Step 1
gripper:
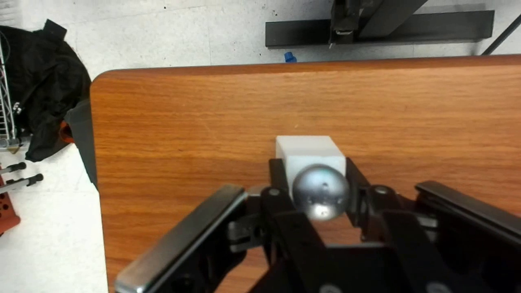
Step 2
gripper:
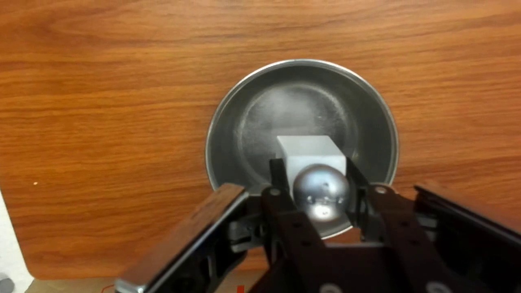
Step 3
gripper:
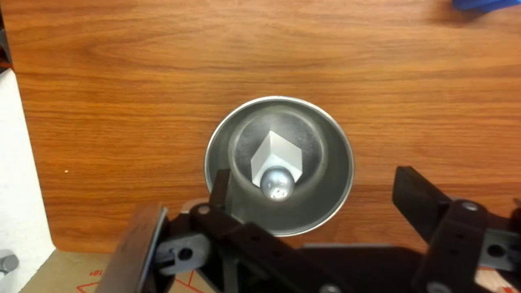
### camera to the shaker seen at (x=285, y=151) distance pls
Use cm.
It's about 26.5 cm away.

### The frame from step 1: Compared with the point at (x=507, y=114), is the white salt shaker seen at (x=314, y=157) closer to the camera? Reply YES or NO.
YES.

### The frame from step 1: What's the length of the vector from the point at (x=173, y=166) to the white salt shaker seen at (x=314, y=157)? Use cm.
They're about 12.0 cm apart.

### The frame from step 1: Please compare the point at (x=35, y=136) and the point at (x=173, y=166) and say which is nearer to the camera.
The point at (x=173, y=166) is closer to the camera.

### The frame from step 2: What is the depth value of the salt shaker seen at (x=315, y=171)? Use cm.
Depth: 14.1 cm.

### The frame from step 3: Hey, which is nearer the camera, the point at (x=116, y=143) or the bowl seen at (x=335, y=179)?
The bowl seen at (x=335, y=179) is nearer the lens.

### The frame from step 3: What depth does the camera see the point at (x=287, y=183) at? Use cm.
I'd estimate 24.8 cm.

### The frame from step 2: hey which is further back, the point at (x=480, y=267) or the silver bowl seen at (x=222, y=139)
The silver bowl seen at (x=222, y=139).

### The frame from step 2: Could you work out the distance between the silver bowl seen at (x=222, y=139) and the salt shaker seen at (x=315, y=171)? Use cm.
Approximately 8.4 cm.

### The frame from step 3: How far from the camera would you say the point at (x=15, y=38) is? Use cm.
Roughly 27.5 cm from the viewpoint.

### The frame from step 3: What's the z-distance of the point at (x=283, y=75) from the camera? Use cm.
Around 26.7 cm.

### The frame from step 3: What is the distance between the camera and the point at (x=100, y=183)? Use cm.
Depth: 31.2 cm.

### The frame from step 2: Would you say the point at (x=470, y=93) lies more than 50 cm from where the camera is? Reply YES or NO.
NO.

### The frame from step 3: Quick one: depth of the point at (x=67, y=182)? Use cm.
Somewhere near 31.4 cm.

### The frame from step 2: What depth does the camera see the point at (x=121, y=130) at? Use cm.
Looks like 23.9 cm.

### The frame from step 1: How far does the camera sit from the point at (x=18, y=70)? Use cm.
105.5 cm from the camera.

